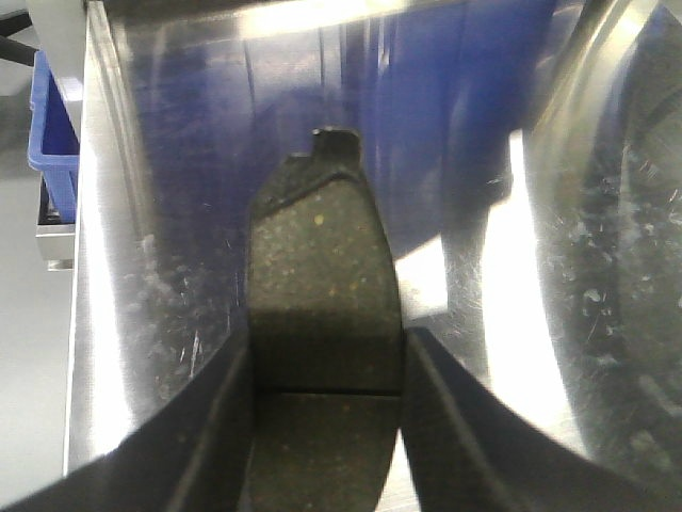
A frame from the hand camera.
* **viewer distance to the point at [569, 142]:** 45 centimeters.
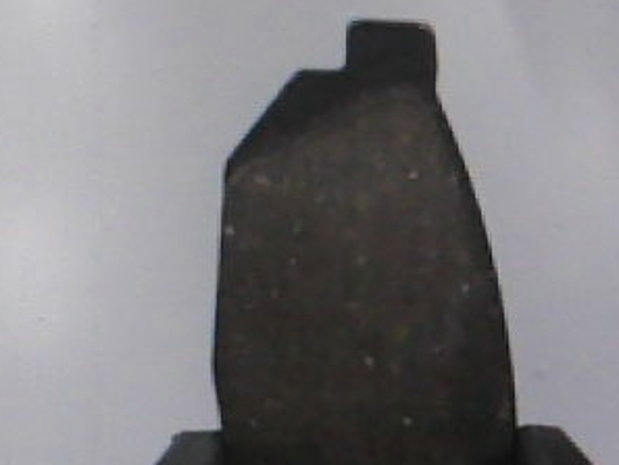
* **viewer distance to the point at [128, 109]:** 170 centimeters.
